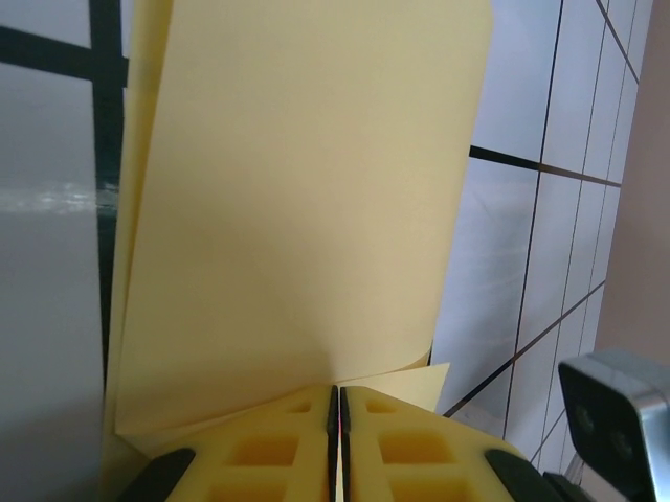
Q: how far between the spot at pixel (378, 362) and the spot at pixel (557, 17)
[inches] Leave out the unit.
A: 7.2
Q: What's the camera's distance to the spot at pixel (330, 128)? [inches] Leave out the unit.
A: 3.4
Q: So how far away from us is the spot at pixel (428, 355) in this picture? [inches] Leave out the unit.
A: 5.5
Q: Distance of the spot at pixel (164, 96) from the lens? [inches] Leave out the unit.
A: 2.4
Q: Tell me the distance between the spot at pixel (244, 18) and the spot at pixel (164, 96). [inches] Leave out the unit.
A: 0.8
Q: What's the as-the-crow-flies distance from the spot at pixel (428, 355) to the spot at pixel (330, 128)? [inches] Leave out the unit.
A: 3.4
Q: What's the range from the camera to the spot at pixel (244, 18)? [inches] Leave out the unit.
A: 2.7
